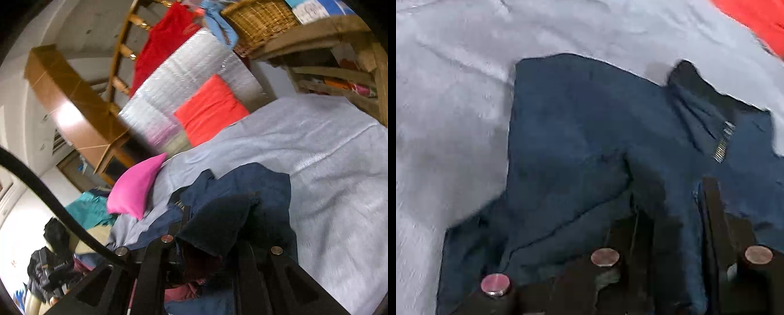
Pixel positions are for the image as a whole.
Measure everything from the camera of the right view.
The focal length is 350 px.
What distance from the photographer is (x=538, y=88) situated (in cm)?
34.1

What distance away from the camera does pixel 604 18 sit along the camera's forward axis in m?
0.530

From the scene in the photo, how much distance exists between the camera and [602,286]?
0.076 metres

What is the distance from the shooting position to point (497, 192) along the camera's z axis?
0.975ft

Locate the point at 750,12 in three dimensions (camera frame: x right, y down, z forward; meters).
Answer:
(0.413, -0.377, 0.800)

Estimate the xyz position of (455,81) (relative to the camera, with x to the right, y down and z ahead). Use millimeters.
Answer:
(-138, -69, 333)

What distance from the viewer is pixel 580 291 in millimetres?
71

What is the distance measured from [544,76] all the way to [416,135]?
140mm

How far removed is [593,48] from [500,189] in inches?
10.40

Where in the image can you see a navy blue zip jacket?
(583, 141)

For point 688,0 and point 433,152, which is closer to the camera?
point 433,152

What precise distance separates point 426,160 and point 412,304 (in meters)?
0.119

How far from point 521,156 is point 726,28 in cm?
59.5

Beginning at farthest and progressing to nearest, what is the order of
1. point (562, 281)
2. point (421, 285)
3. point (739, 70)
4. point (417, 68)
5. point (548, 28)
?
point (739, 70) → point (548, 28) → point (417, 68) → point (421, 285) → point (562, 281)

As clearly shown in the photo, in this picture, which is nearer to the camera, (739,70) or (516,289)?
(516,289)

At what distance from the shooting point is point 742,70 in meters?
0.637

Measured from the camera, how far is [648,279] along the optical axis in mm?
79

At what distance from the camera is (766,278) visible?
0.066 m
